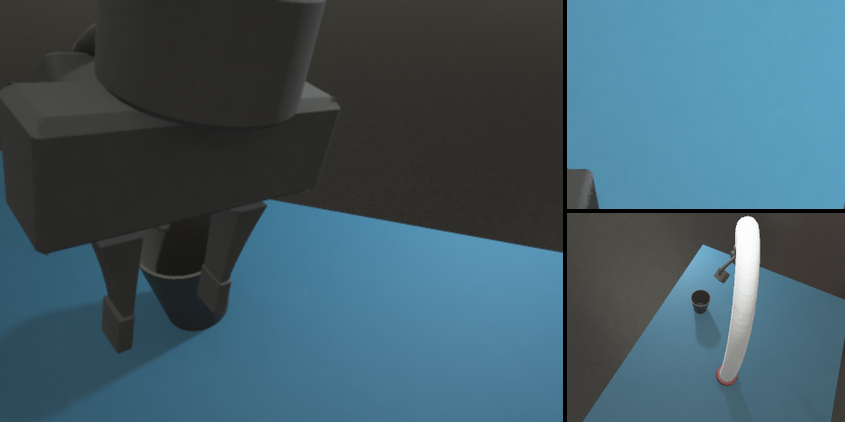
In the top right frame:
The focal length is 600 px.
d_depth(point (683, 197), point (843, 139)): 0.098 m
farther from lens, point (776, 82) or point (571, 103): point (571, 103)
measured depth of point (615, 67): 0.409 m
